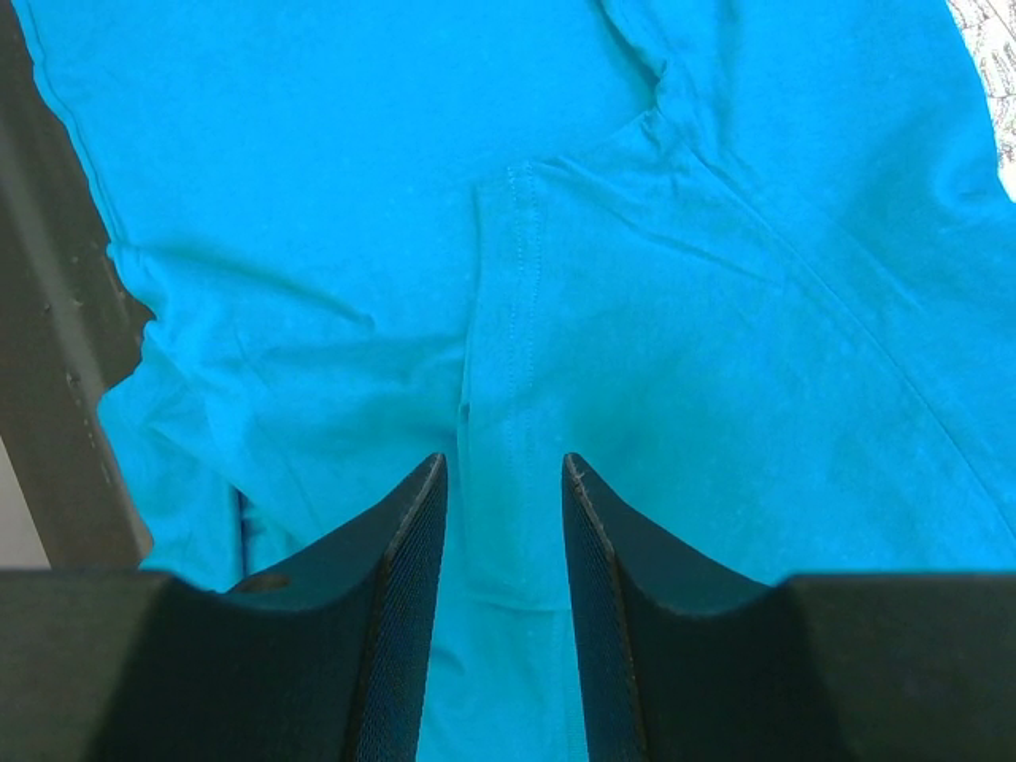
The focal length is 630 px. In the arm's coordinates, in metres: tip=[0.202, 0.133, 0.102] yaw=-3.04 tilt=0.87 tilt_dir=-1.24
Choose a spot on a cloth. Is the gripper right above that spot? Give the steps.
Cloth: at (738, 300)
Going straight down, the gripper lands at: (562, 435)
Offset right in the picture ≈ 0.059 m
Offset up in the picture ≈ 0.046 m
Picture right, in the arm's axes = (cos(yaw), sin(yaw)) = (cos(-3.04), sin(-3.04)) = (-0.995, -0.101)
Picture up, in the arm's axes = (-sin(yaw), cos(yaw)) = (0.101, -0.995)
Move = offset right × picture right + offset up × picture up = 0.059 × (-0.995, -0.101) + 0.046 × (0.101, -0.995) = (-0.054, -0.052) m
New position = tip + move = (0.202, 0.133) + (-0.054, -0.052) = (0.148, 0.081) m
Distance to move = √((-0.054)² + (-0.052)²) = 0.075 m
Lined up (within 0.02 m)? 0.075 ≥ 0.02, so no
